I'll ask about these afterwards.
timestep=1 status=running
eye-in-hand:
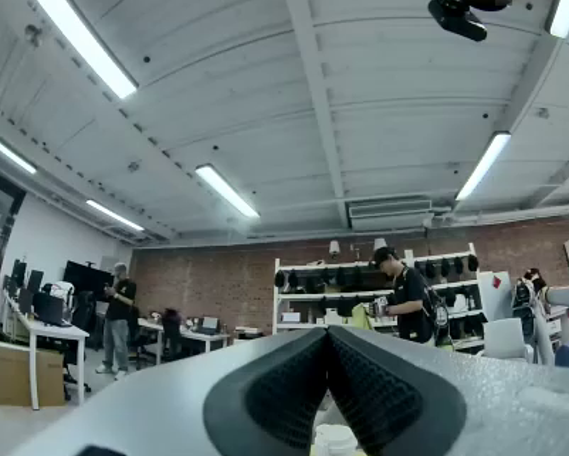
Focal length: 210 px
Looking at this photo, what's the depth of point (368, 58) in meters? 1.31
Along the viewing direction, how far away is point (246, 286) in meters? 4.09
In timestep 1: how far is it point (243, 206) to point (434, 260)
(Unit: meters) 2.81
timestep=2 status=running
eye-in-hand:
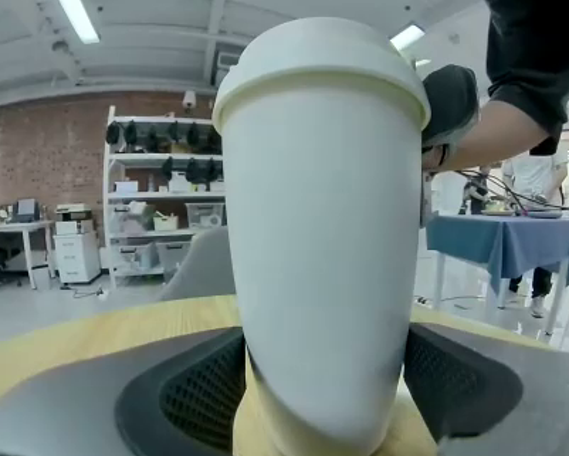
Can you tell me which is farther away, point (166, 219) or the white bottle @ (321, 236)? point (166, 219)
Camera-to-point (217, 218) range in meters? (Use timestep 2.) 2.54
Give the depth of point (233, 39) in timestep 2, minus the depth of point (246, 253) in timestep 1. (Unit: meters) -2.45
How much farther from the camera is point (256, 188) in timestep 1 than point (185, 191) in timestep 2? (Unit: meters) 0.83
